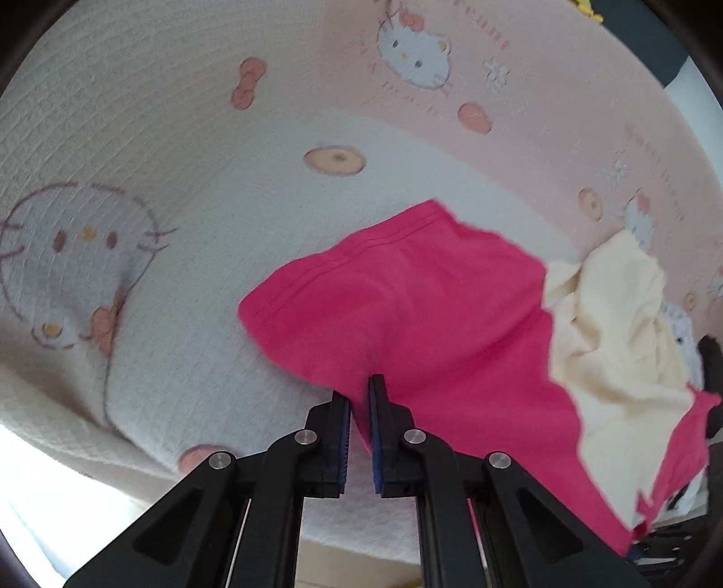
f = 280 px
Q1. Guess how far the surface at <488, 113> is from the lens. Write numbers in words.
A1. Thirty-five centimetres

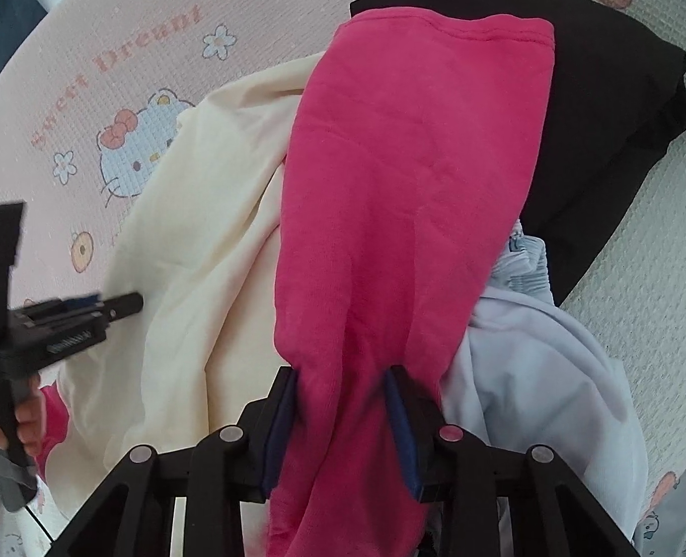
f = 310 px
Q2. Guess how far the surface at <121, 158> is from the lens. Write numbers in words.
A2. Thirty-three centimetres

